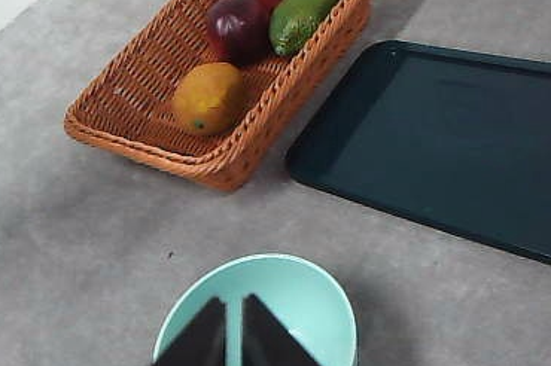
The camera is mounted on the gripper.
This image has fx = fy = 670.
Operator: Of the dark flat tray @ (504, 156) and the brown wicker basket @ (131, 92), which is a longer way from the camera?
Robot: the brown wicker basket
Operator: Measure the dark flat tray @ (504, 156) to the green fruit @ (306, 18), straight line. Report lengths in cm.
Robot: approximately 20.0 centimetres
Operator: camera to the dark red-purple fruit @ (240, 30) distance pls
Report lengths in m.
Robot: approximately 0.589 metres
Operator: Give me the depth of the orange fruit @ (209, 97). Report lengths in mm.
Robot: approximately 545 millimetres
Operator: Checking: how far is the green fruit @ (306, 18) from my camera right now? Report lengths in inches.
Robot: approximately 22.3 inches
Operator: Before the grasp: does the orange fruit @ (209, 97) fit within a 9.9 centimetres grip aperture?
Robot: yes
